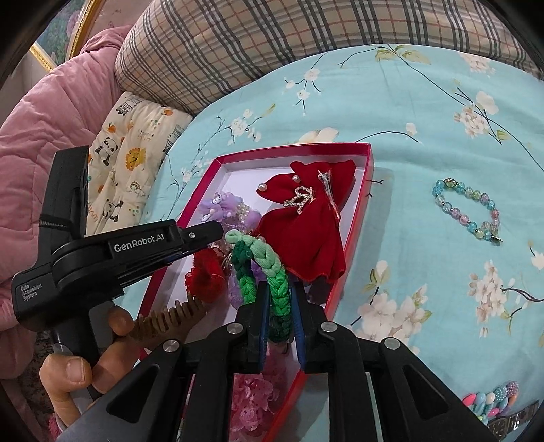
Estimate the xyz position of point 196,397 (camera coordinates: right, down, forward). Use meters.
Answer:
(-0.023, 0.047, 0.044)

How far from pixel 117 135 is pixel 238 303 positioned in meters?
0.53

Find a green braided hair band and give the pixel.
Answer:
(272, 269)

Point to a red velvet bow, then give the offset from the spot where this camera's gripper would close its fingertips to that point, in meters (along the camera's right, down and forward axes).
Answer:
(305, 218), offset (0.017, -0.046, 0.001)

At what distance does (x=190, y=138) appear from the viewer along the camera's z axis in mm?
372

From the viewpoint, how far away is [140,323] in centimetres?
16.0

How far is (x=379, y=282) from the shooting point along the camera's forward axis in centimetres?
13.2

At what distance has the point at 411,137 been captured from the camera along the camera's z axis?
0.523 ft

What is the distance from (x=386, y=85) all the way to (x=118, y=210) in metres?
0.54

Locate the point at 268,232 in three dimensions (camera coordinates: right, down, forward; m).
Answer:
(-0.006, -0.001, 0.145)

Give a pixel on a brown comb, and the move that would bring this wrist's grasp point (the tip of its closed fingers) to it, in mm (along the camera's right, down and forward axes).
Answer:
(170, 316), offset (-104, 44, 44)

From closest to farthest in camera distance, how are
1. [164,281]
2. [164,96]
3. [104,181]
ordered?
1. [164,281]
2. [104,181]
3. [164,96]

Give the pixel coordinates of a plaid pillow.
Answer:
(272,44)

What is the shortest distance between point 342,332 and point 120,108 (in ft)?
2.09

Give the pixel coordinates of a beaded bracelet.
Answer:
(469, 210)

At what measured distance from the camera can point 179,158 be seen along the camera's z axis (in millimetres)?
364

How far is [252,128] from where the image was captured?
0.909 ft

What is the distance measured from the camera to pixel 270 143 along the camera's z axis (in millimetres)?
251

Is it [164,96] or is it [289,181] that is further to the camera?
[164,96]

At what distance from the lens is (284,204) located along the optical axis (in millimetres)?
160

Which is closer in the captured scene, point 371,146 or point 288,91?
point 371,146

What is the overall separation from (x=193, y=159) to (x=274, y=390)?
0.36 metres
